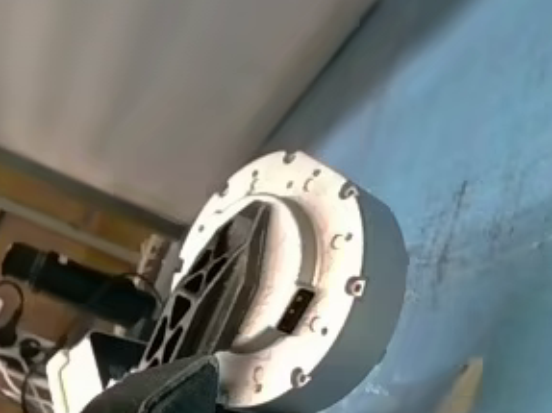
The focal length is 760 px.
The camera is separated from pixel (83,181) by 49.6 inches.
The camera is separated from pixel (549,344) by 9.7 inches.
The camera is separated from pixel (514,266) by 11.6 inches.
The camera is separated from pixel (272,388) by 9.3 inches.
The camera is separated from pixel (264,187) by 10.8 inches.
